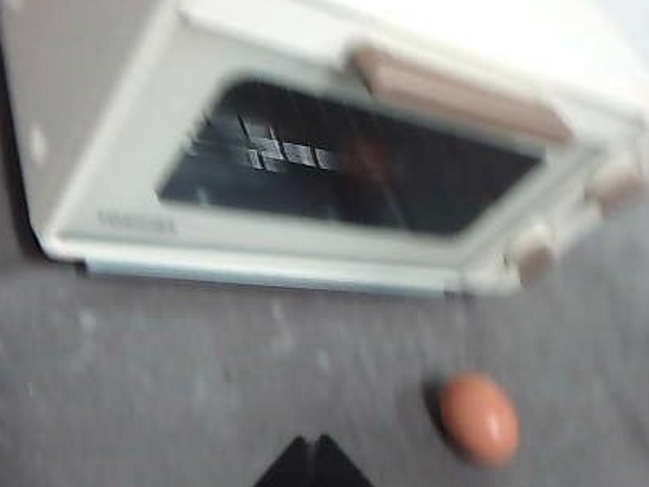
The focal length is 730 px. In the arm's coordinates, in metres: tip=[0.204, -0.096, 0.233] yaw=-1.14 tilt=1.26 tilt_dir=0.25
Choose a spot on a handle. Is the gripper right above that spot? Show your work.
Handle: at (392, 79)
Going straight down, the gripper lands: below the image
Offset right in the image ~ 0.042 m
Offset up in the image ~ 0.203 m
Image right, in the arm's axes = (cos(yaw), sin(yaw)) = (cos(-1.14), sin(-1.14)) = (0.418, -0.909)
Image up, in the arm's axes = (-sin(yaw), cos(yaw)) = (0.909, 0.418)
Move = offset right * image right + offset up * image up = 0.042 * (0.418, -0.909) + 0.203 * (0.909, 0.418) = (0.202, 0.047) m
New position = tip + move = (0.204, -0.096) + (0.202, 0.047) = (0.406, -0.049) m
Distance to move = sqrt(0.202**2 + 0.047**2) = 0.207 m
Lined up (within 0.02 m)? 0.207 >= 0.02, so no
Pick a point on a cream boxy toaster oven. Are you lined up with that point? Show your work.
Cream boxy toaster oven: at (314, 90)
Going straight down, the gripper lands: below the image
Offset right in the image ~ 0.022 m
Offset up in the image ~ 0.224 m
Image right, in the arm's axes = (cos(yaw), sin(yaw)) = (cos(-1.14), sin(-1.14)) = (0.418, -0.909)
Image up, in the arm's axes = (-sin(yaw), cos(yaw)) = (0.909, 0.418)
Move = offset right * image right + offset up * image up = 0.022 * (0.418, -0.909) + 0.224 * (0.909, 0.418) = (0.213, 0.074) m
New position = tip + move = (0.204, -0.096) + (0.213, 0.074) = (0.417, -0.022) m
Distance to move = sqrt(0.213**2 + 0.074**2) = 0.225 m
Lined up (within 0.02 m)? 0.225 >= 0.02, so no
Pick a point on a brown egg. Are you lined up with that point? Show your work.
Brown egg: at (479, 415)
Going straight down, the gripper lands: below the image
Offset right in the image ~ 0.221 m
Offset up in the image ~ 0.219 m
Image right, in the arm's axes = (cos(yaw), sin(yaw)) = (cos(-1.14), sin(-1.14)) = (0.418, -0.909)
Image up, in the arm's axes = (-sin(yaw), cos(yaw)) = (0.909, 0.418)
Move = offset right * image right + offset up * image up = 0.221 * (0.418, -0.909) + 0.219 * (0.909, 0.418) = (0.291, -0.109) m
New position = tip + move = (0.204, -0.096) + (0.291, -0.109) = (0.495, -0.205) m
Distance to move = sqrt(0.291**2 + (-0.109)**2) = 0.311 m
Lined up (within 0.02 m)? 0.311 >= 0.02, so no
